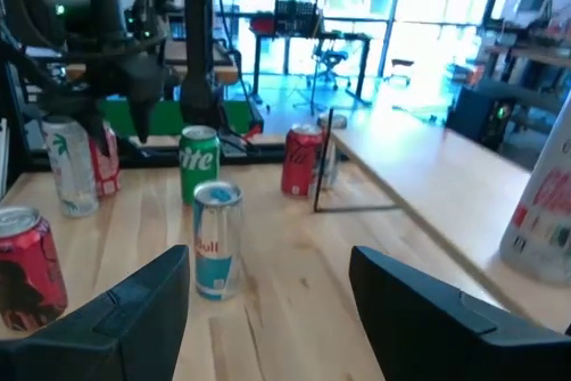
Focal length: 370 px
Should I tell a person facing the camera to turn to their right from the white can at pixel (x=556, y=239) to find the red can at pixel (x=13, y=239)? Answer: yes
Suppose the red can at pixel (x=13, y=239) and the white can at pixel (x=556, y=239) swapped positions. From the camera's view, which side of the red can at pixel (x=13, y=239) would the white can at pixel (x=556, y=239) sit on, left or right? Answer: left
